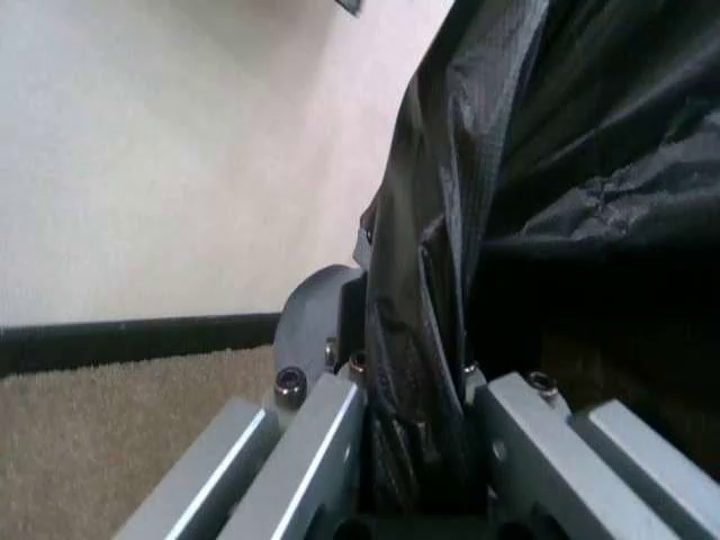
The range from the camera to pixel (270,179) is 44.7 centimeters.
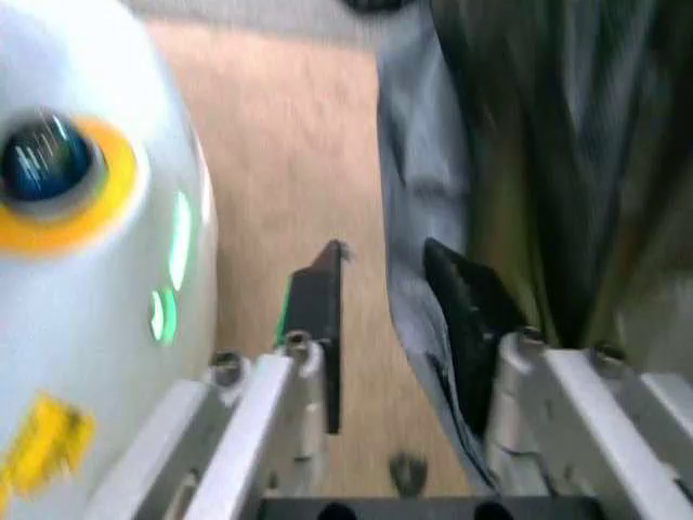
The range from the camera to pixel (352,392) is 40.4 centimeters.
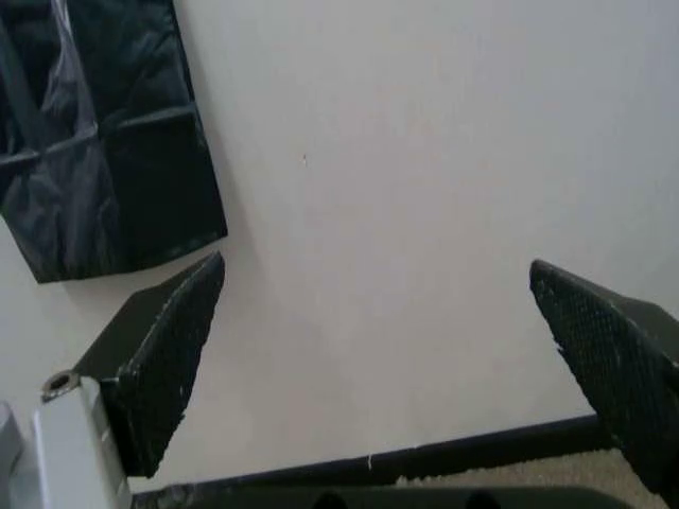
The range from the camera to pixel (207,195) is 39.4 centimeters.
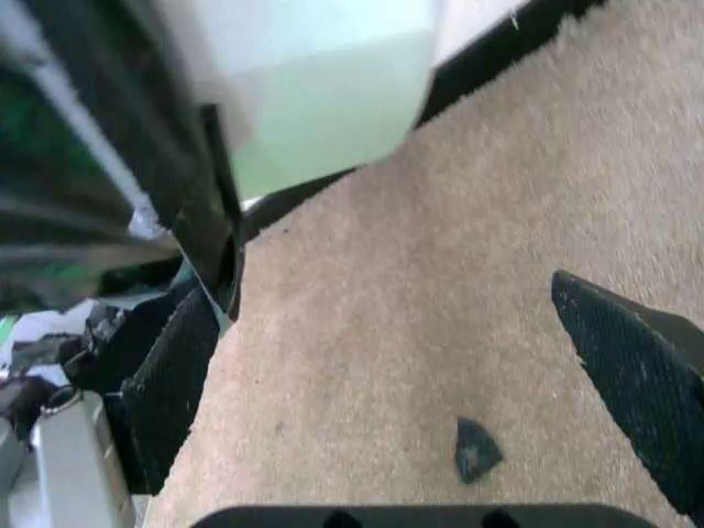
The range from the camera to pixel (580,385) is 29.8 centimeters.
